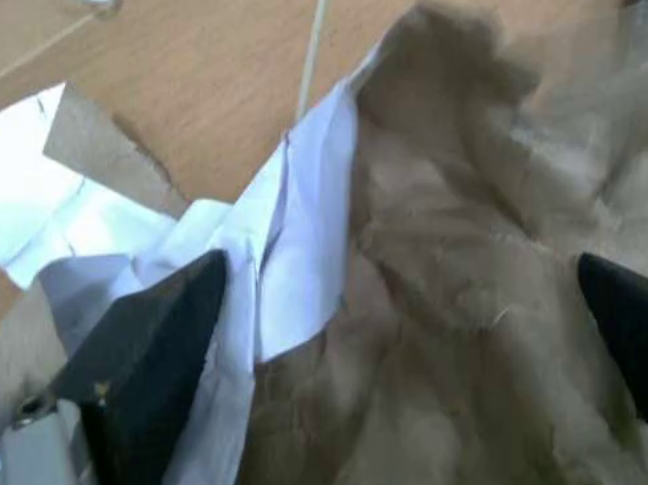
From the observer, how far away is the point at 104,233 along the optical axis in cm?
15.1

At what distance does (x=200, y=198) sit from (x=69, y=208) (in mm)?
43

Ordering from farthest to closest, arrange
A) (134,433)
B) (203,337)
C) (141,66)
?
(141,66) → (203,337) → (134,433)

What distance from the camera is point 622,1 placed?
0.586 feet

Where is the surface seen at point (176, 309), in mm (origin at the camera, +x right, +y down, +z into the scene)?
(-32, 11, 95)

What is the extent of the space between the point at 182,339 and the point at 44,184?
9.2 cm

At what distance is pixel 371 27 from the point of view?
18.1cm

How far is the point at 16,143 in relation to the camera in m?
0.16

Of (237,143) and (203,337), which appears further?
(237,143)

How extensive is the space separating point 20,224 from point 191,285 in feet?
0.29

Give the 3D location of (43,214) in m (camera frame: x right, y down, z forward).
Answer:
(-0.096, -0.007, 0.153)

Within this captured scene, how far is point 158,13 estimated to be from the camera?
0.19 meters

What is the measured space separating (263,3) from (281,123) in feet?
0.16

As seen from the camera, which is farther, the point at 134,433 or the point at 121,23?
the point at 121,23

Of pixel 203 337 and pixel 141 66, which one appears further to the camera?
pixel 141 66

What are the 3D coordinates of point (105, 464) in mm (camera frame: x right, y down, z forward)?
(-37, 28, 74)

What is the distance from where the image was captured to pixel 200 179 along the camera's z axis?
165mm

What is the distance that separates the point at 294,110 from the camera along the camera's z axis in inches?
6.77

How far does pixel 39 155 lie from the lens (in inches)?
6.13

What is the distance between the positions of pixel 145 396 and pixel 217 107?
11.2 centimetres

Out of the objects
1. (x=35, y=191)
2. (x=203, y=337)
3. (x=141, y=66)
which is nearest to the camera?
(x=203, y=337)

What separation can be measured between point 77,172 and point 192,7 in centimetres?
7.5

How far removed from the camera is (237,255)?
0.417 ft
